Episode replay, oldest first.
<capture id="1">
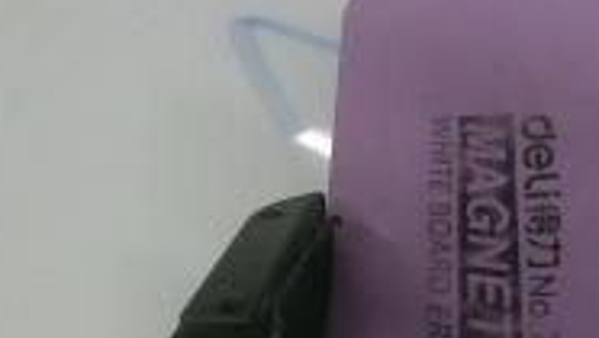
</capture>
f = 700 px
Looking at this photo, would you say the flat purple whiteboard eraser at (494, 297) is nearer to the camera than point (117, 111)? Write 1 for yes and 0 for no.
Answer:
1
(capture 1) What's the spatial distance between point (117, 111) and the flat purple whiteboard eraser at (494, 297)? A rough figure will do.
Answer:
5 in
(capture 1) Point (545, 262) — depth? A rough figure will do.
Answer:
3 in
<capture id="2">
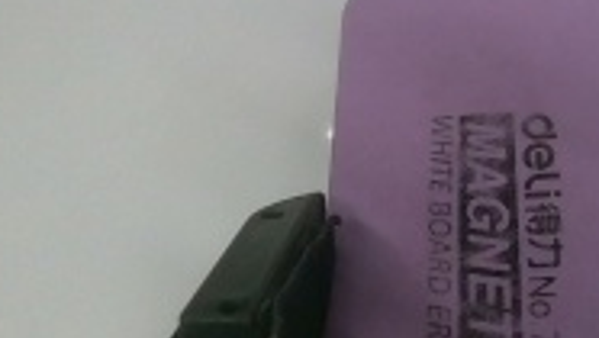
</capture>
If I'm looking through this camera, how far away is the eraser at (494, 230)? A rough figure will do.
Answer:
3 in
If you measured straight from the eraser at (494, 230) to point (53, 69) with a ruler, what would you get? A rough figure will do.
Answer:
5 in
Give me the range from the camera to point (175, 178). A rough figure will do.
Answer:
6 in
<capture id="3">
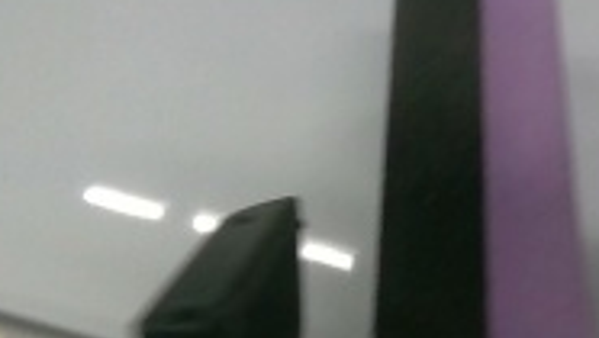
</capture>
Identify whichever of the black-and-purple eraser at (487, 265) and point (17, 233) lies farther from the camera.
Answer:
Point (17, 233)
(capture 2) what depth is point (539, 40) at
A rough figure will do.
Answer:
4 in
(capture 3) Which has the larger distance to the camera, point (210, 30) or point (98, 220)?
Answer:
Point (210, 30)
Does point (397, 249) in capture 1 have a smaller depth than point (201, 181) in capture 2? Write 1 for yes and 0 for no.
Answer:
1
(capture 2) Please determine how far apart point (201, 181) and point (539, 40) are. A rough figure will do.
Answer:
3 in
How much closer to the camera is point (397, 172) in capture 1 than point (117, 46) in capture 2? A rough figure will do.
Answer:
3 in
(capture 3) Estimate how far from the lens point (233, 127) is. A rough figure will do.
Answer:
7 in
